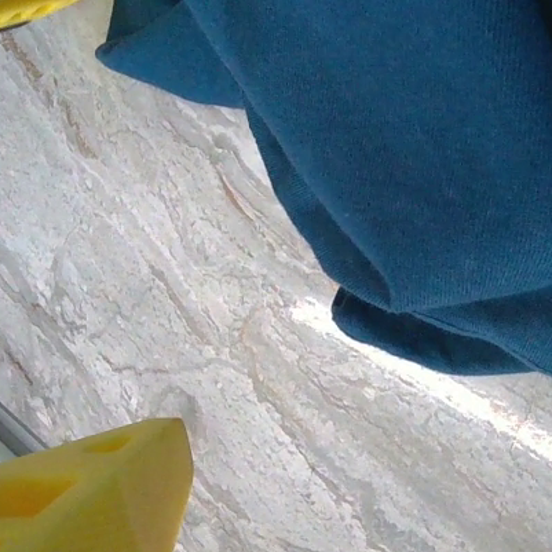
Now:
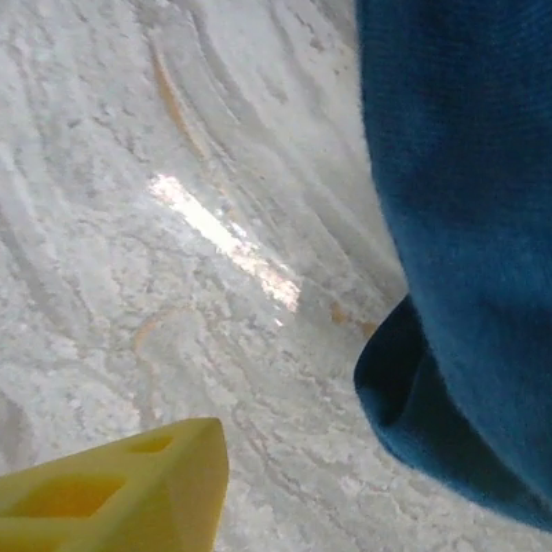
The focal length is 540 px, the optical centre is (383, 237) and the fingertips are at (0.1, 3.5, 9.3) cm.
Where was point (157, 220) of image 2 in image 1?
[239, 262]
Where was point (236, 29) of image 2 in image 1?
[252, 152]
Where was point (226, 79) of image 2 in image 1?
[254, 177]
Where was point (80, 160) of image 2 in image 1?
[198, 242]
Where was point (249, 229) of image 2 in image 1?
[282, 252]
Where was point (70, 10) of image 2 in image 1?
[182, 168]
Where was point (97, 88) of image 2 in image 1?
[199, 202]
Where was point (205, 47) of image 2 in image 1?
[242, 165]
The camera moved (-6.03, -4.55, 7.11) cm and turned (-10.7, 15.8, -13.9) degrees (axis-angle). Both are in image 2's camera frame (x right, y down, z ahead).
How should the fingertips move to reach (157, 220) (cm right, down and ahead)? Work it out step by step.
Same point in image 1: (239, 262)
Lens distortion: small
Corrected for the turn = (239, 262) rotated by (10.7, -15.8, 13.9) degrees = (70, 97)
Shift in y = 97 - 220 = -123 px
Pixels from centre = 97 - 237 = -140 px
Depth = (focal length * move down - pixels from centre * move ahead) / shift = (540 * (-4.55) - (-140) * 7.11) / (-123) = (-2457 - (-995.4)) / (-123) = -1461.6 / (-123) = 11.9 cm
Right of the camera = (x - centre x) * depth / focal length = (157 - 383) * 11.9 / 540 = -5.0 cm
Down from the camera = (y - centre y) * depth / focal length = (220 - 237) * 11.9 / 540 = -0.4 cm
Offset = (right, down, depth) - fingertips = (-5.0, -0.4, 11.9) - (0.1, 3.5, 9.3) = (-5.1, -3.9, 2.6) cm
Would the fingertips close on that exact spot? no
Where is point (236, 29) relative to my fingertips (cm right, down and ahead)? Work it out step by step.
Same point in image 1: (252, 152)
Lens distortion: small
Corrected for the turn = (252, 152) rotated by (10.7, -15.8, 13.9) degrees = (110, -27)
Shift in x = 110 - 236 = -126 px
Pixels from centre = 110 - 383 = -273 px
Depth = (focal length * move right - pixels from centre * move ahead) / shift = (540 * (-6.03) - (-273) * 7.11) / (-126) = (-3256.2 - (-1941.03)) / (-126) = -1315.17 / (-126) = 10.4 cm
Right of the camera = (x - centre x) * depth / focal length = (236 - 383) * 10.4 / 540 = -2.8 cm
Down from the camera = (y - centre y) * depth / focal length = (29 - 237) * 10.4 / 540 = -4.0 cm
Offset = (right, down, depth) - fingertips = (-2.8, -4.0, 10.4) - (0.1, 3.5, 9.3) = (-2.9, -7.5, 1.1) cm
Would the fingertips close on that exact spot? no
